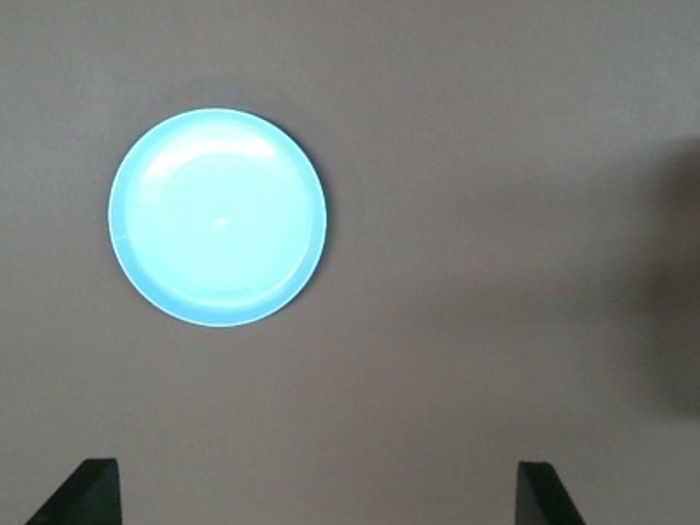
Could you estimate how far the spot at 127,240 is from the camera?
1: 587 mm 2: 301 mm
1

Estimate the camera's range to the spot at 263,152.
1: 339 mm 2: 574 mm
2

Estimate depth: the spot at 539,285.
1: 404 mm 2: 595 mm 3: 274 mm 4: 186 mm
2

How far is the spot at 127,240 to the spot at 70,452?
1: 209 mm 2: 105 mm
1

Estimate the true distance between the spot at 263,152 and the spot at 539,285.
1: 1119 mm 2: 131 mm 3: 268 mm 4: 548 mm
3

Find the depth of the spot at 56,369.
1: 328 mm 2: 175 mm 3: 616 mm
3

